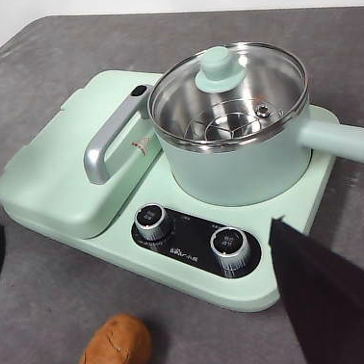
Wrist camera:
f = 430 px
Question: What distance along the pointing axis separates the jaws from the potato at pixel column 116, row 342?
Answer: 7.3 in.

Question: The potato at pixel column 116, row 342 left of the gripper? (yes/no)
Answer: Yes.

